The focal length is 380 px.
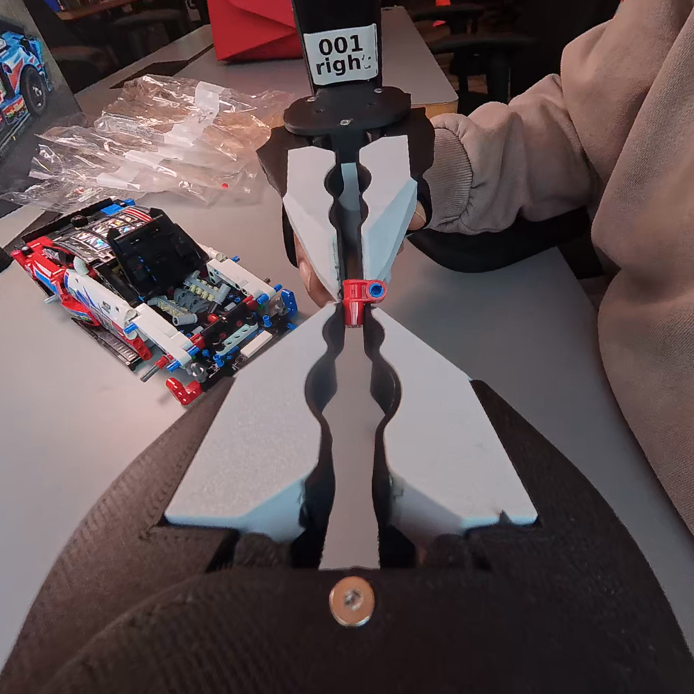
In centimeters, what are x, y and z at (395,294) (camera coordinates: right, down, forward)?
(4.4, -4.8, 33.4)

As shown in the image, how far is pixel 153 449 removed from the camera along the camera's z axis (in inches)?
3.04

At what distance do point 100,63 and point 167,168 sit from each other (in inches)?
26.15

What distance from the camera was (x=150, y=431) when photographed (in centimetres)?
26.1

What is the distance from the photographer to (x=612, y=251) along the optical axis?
10.50 inches

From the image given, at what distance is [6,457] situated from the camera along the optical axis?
0.256m

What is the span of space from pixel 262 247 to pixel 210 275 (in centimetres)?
9.6

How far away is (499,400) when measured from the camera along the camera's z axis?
8.9cm

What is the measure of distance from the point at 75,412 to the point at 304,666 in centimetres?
30.0

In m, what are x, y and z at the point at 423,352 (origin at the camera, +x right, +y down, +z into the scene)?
(0.022, 0.001, 0.106)

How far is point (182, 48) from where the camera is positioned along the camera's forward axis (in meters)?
1.094

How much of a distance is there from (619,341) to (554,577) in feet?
0.799

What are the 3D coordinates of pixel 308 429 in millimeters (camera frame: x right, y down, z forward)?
(-8, 18, 82)

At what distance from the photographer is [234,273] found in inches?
12.10

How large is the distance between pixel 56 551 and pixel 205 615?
0.230 m

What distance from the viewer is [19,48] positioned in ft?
1.579

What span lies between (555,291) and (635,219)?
0.270 feet

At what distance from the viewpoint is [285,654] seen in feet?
0.150
